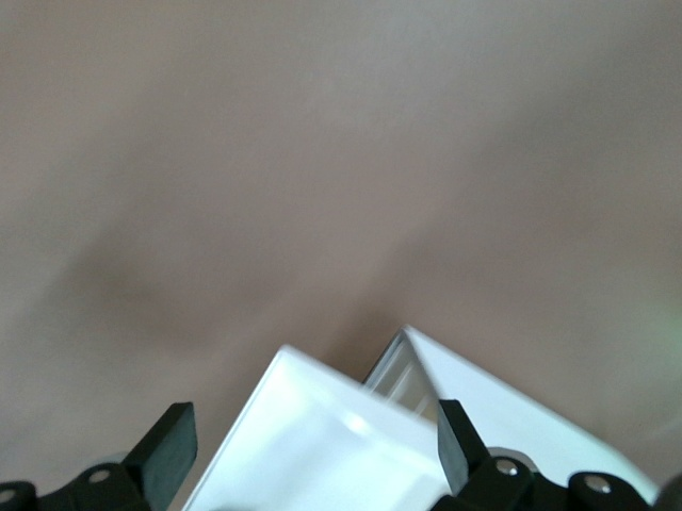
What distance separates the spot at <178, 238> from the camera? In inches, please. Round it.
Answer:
19
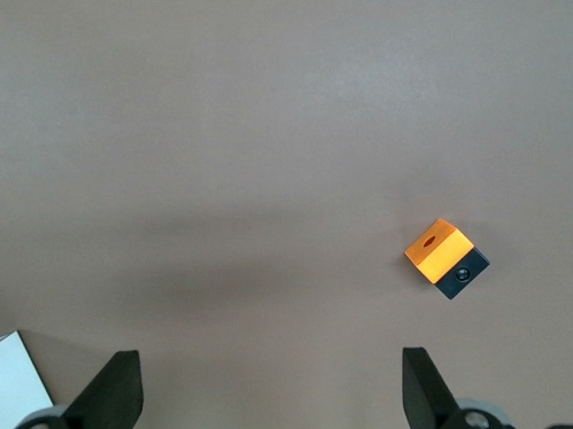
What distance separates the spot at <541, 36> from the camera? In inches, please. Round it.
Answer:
22
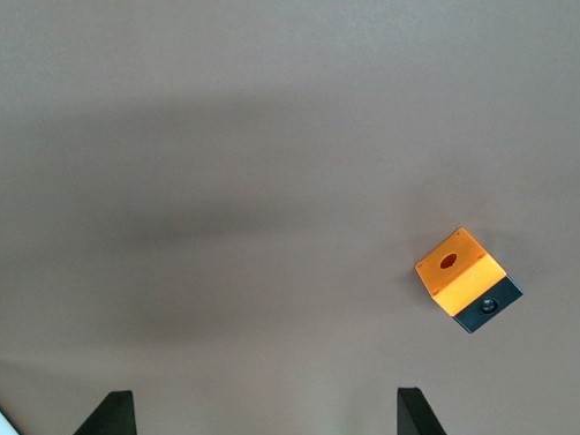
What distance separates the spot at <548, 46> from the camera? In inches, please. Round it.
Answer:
17
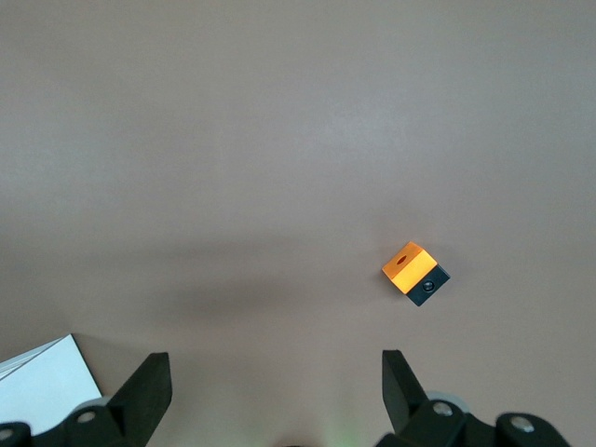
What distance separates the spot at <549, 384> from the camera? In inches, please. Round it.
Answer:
26
